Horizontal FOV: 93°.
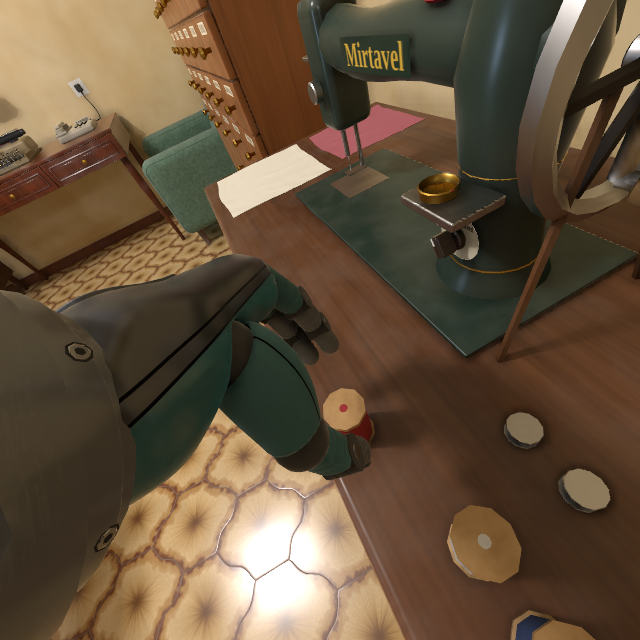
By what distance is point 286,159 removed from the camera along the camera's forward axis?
635 millimetres

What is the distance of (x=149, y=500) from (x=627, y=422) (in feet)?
4.308

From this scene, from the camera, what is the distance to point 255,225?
0.493 meters

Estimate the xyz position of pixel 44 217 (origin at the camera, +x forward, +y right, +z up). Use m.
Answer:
(2.316, -2.132, 0.793)

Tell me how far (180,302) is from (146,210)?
119.54 inches

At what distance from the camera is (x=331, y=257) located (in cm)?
38.3

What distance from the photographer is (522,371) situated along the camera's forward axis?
0.229 meters

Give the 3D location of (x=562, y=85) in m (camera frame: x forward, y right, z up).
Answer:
(0.110, 0.089, 0.086)

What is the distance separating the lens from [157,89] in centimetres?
212.9

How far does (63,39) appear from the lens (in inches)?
71.76

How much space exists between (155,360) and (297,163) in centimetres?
63.2

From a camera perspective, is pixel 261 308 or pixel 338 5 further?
pixel 338 5

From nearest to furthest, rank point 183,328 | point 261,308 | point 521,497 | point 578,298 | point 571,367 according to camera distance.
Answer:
point 183,328
point 261,308
point 521,497
point 571,367
point 578,298

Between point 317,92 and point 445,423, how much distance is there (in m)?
0.389

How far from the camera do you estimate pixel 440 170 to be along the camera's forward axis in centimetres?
43.9

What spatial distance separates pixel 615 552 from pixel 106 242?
3.244 m

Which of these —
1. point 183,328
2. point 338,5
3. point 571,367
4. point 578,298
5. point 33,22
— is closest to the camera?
point 183,328

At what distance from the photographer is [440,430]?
0.718 ft

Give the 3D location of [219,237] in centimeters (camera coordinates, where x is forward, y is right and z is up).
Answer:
(214.3, -72.0, 59.1)

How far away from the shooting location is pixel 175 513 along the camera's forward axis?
3.299ft

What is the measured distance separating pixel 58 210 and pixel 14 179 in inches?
29.62

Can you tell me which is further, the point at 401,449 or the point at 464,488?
the point at 401,449

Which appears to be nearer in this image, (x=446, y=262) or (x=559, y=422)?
(x=559, y=422)
